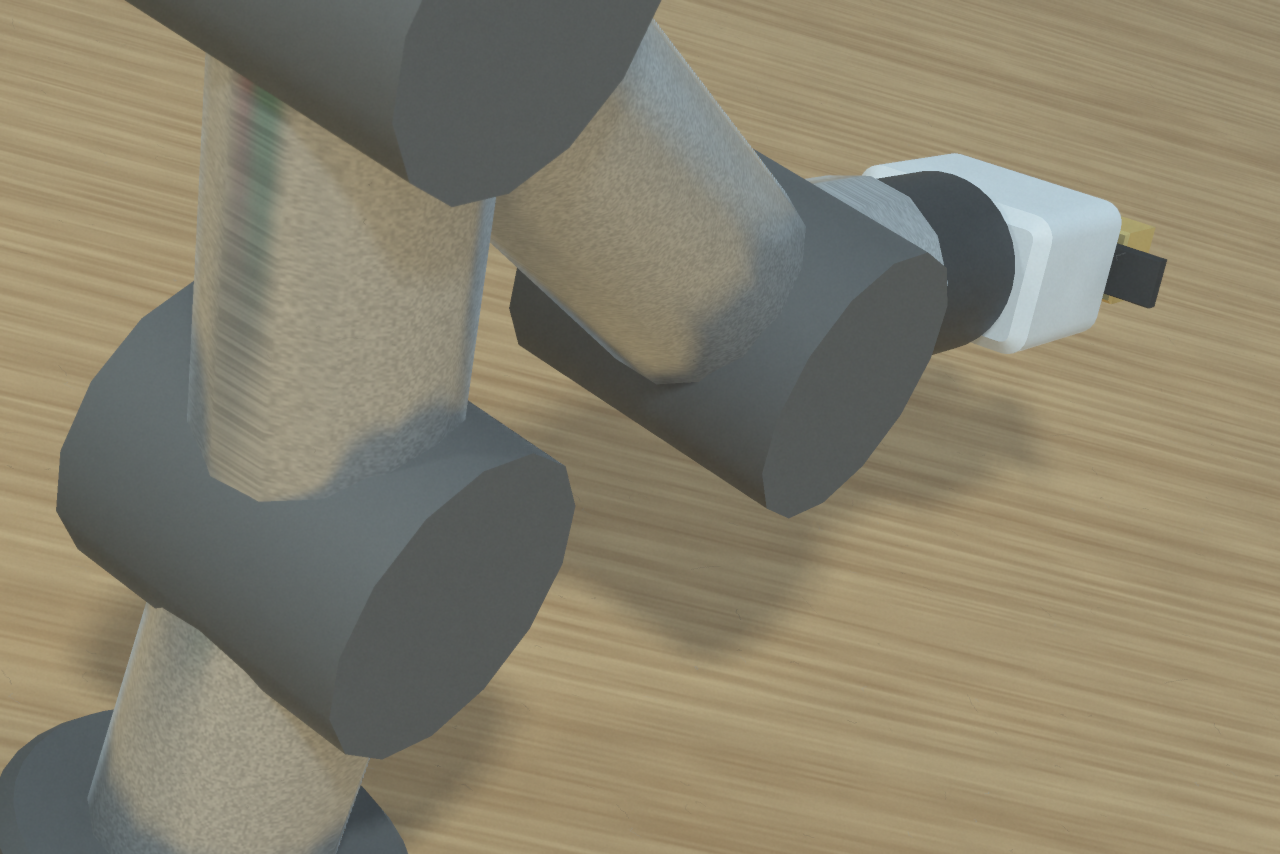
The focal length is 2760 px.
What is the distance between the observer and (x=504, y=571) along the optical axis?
61.1 cm

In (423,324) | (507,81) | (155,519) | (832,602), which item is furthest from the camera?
(832,602)

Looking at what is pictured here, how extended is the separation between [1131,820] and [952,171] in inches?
8.37

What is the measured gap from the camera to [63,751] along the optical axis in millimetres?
665

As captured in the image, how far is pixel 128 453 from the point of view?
23.45 inches

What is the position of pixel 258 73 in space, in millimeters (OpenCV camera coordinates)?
(-70, -65, 506)

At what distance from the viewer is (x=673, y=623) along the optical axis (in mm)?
886

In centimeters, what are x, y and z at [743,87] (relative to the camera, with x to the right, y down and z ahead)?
(5.1, -16.7, 135.8)

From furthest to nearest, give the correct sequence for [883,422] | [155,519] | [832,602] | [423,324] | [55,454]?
[832,602], [55,454], [883,422], [155,519], [423,324]

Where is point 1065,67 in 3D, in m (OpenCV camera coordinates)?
(0.242, -0.204, 1.572)

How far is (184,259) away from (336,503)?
437mm

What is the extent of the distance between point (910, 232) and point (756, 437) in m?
0.103

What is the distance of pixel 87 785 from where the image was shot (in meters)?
0.657

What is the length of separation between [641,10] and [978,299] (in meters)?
0.290

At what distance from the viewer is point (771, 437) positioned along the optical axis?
68.2cm

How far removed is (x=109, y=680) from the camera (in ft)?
2.485

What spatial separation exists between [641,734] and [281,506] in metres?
0.267

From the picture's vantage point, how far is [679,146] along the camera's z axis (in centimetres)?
59.9

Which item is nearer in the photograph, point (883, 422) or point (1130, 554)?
point (883, 422)

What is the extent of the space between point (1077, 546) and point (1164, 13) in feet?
2.608

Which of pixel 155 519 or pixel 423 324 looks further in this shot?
pixel 155 519

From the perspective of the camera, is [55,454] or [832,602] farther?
[832,602]

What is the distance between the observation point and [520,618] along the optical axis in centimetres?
63.1
